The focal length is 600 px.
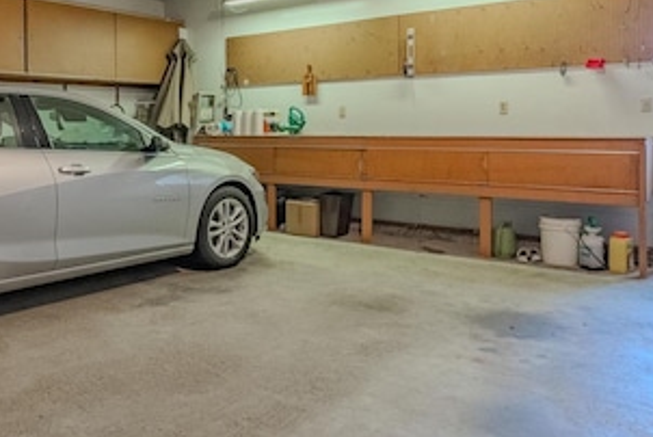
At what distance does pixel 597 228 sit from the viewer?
5.04m

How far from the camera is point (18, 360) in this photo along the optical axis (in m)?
2.51

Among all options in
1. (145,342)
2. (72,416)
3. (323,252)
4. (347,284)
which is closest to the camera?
(72,416)

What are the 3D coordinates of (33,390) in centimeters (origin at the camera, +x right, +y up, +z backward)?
(-115, -68, -224)

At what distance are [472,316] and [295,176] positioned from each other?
2.85 meters

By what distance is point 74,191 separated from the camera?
3064 millimetres

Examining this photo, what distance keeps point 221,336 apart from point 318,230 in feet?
10.2

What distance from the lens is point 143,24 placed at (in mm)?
6564

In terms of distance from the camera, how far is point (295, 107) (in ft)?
22.4

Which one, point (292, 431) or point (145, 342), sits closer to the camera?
point (292, 431)

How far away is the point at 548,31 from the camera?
5523mm

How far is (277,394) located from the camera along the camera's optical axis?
7.84 ft

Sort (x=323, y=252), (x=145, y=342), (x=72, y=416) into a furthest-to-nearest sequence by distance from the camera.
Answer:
(x=323, y=252) → (x=145, y=342) → (x=72, y=416)

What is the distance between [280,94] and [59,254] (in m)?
4.31

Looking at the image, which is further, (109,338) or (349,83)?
(349,83)

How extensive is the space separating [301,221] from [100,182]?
2.98 m

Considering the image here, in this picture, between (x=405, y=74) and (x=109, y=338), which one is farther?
(x=405, y=74)

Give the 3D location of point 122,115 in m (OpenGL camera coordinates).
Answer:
(-1.30, 0.65, -3.55)

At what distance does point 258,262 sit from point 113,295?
1.32 meters

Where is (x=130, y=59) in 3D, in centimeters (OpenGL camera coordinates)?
(-226, 183, -644)

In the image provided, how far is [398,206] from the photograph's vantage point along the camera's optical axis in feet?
21.0

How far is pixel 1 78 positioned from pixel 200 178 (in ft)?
9.78

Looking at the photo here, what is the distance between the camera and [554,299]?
4.08 meters
